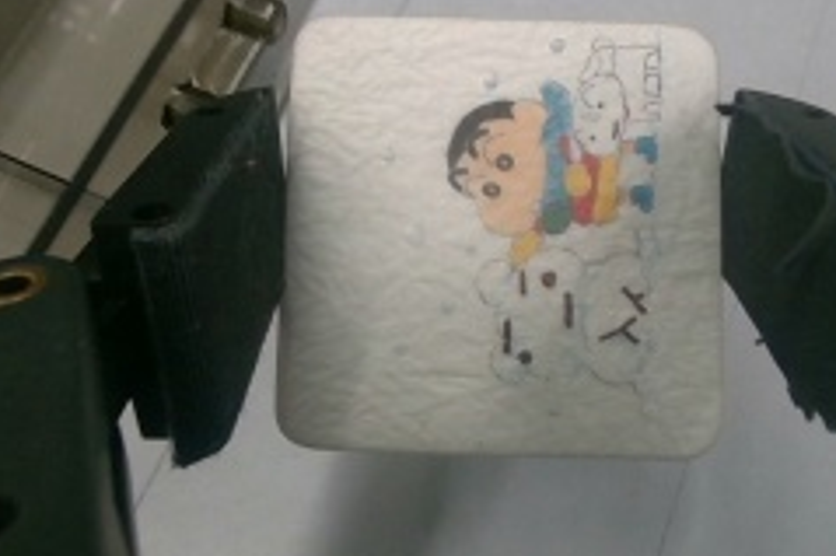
Input: will need to grip the cartoon coaster seen at x=498, y=309, how wide is it
Answer in a sentence.
Output: Side to side, the width of the cartoon coaster seen at x=498, y=309 is about 5.2 cm.
